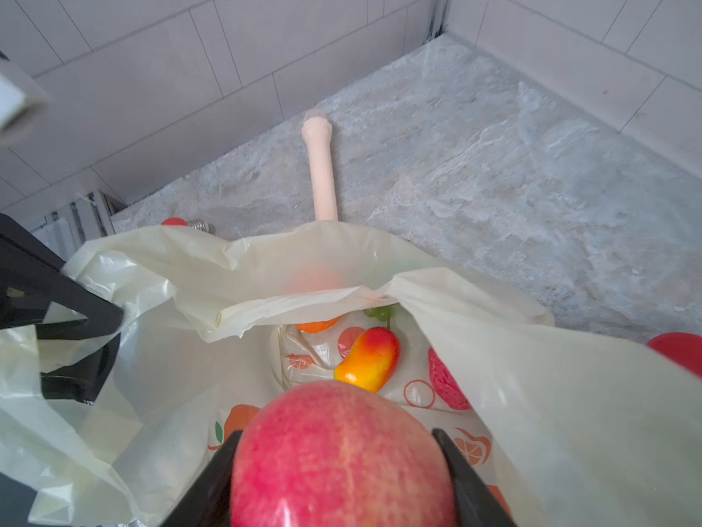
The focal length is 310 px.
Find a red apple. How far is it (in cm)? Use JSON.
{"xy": [338, 460], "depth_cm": 6.4}
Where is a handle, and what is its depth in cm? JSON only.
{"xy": [316, 126], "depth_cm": 48.3}
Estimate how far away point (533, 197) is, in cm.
43.8
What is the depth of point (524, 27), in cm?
52.0
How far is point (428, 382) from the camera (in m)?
0.340
